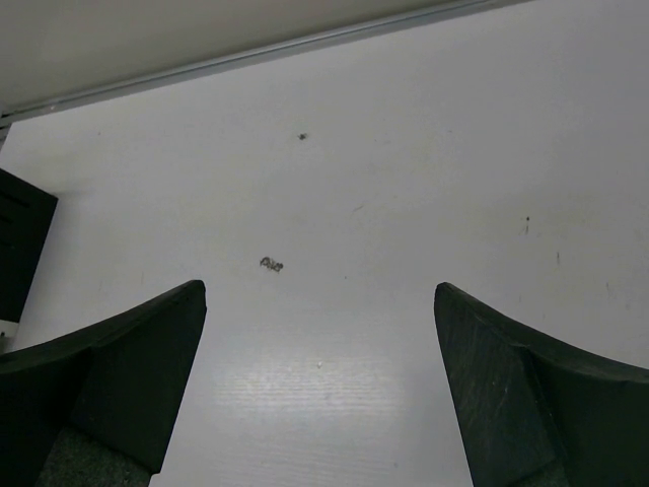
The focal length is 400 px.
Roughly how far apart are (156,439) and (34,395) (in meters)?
0.053

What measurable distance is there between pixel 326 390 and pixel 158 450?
0.907 ft

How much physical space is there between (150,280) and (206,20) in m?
0.383

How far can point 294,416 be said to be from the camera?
37.2 centimetres

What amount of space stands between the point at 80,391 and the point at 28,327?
1.852ft

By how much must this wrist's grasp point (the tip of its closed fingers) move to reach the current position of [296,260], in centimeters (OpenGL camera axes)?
(-3.4, -0.2, -28.5)

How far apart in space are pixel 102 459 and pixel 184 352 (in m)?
0.046

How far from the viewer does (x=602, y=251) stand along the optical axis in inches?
13.65

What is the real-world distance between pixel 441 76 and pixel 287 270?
0.290m

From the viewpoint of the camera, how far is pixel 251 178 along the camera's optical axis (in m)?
0.496

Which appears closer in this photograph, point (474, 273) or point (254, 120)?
point (474, 273)

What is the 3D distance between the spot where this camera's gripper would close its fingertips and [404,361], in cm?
24.2

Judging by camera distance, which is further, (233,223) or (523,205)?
(233,223)

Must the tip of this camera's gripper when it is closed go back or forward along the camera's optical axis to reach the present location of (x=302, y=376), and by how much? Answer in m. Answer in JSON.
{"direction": "forward", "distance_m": 0.235}

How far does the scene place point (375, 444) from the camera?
0.343 meters

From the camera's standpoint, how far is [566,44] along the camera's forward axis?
437 millimetres

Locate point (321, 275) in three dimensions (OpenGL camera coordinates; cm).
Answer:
(-1.2, -3.6, -41.9)

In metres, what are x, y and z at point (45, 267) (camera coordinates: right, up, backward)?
(-0.400, -0.037, -0.546)

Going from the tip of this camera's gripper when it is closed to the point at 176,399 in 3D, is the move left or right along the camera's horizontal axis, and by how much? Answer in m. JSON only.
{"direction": "left", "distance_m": 0.043}

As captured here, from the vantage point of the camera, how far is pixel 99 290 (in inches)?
19.73

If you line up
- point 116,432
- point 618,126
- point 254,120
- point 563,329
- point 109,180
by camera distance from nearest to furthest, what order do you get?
point 116,432
point 563,329
point 618,126
point 254,120
point 109,180

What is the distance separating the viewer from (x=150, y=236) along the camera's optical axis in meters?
0.510

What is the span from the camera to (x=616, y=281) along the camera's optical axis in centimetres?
33.5

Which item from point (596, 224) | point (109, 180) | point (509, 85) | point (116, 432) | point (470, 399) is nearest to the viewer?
point (116, 432)

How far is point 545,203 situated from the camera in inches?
14.88

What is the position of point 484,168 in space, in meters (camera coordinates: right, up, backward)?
(0.155, 0.074, -0.409)

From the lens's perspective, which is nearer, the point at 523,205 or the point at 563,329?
the point at 563,329
